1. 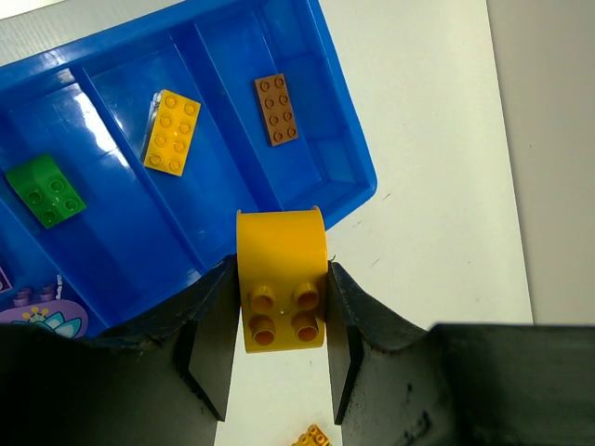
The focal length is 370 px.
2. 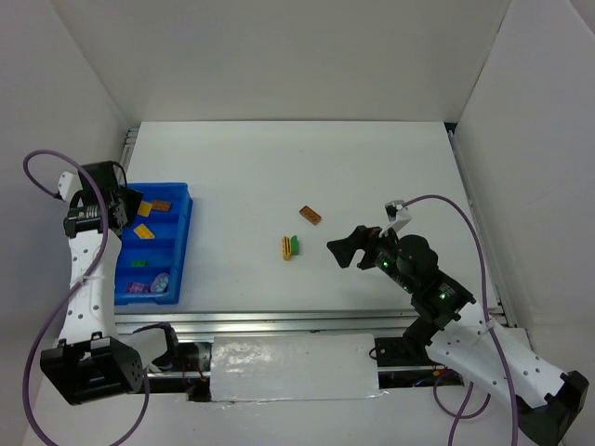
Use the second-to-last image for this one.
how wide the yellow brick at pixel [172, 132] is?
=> 3.1 centimeters
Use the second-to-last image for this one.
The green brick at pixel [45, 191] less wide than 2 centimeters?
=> no
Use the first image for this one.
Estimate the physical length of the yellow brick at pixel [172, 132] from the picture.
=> 6.1 centimeters
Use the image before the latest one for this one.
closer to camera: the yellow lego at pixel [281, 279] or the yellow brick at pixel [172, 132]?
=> the yellow lego
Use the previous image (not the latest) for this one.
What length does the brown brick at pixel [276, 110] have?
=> 6.3 centimeters
